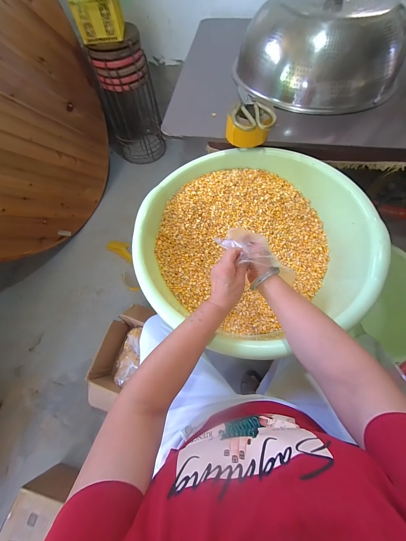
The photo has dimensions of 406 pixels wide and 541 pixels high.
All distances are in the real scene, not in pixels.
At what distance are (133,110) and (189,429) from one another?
162.0 centimetres

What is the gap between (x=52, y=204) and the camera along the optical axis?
3.465ft

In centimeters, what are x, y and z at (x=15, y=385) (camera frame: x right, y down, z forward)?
(-86.4, 52.9, 89.8)

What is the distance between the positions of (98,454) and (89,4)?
1.487m

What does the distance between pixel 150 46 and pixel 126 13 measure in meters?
0.155

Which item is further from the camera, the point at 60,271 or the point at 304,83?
the point at 60,271

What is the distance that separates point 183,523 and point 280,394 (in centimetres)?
35.5

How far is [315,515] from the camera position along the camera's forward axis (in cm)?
14.6

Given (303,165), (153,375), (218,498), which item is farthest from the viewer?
(303,165)

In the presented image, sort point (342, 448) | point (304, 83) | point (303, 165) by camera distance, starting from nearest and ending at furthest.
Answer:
point (342, 448) < point (303, 165) < point (304, 83)

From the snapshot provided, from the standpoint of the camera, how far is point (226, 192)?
23.99 inches

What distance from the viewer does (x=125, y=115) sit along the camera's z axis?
1216 mm

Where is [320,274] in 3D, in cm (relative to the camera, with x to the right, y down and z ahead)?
(33.9, 1.2, 57.0)

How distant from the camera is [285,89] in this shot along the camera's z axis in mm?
695

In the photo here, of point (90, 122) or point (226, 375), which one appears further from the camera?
point (90, 122)

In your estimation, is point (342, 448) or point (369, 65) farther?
point (369, 65)

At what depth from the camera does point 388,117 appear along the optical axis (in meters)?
1.226

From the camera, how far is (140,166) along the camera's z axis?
4.995ft

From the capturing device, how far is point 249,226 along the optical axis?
615mm

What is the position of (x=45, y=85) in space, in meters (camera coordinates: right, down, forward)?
(-0.731, -0.857, 0.936)

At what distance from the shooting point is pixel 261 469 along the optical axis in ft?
0.617

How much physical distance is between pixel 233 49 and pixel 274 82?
0.300 m

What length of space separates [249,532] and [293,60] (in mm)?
1061
